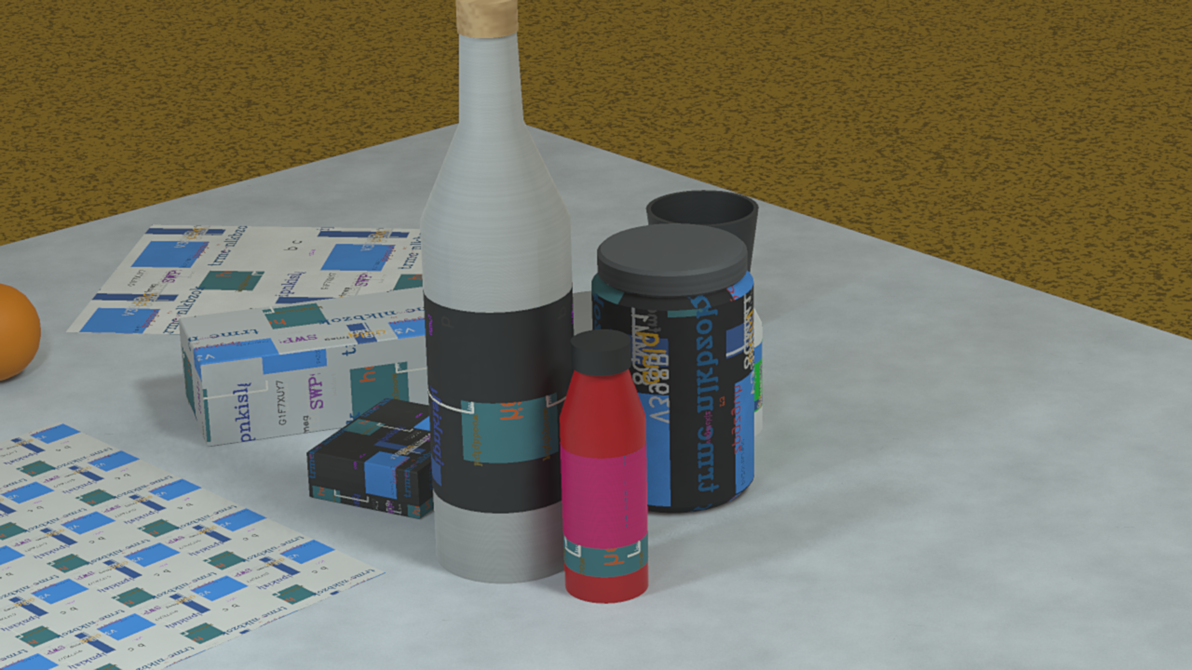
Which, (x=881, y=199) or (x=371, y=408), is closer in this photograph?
(x=371, y=408)

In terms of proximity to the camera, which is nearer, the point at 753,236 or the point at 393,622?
the point at 393,622

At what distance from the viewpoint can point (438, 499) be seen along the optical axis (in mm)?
1429

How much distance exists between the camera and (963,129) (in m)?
5.110

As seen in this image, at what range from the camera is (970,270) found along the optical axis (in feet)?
6.040

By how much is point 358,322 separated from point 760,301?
0.296 meters

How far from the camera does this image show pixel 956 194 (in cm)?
476.5

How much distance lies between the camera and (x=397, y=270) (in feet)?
6.126

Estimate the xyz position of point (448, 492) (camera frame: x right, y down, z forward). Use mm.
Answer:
(-76, 81, 1418)

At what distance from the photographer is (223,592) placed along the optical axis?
1421 mm

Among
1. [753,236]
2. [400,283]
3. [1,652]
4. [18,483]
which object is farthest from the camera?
[400,283]

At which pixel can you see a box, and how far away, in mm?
[302, 364], 1595 mm

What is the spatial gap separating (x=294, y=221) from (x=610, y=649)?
27.39 inches

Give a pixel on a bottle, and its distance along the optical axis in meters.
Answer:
(495, 322), 1.370 meters

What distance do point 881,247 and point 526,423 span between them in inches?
21.84

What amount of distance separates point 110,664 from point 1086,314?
708 mm

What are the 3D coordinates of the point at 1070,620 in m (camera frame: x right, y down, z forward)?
(0.236, 0.142, 1.370)

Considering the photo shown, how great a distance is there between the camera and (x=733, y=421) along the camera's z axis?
1.485 meters

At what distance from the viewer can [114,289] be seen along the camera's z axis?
1.845 meters
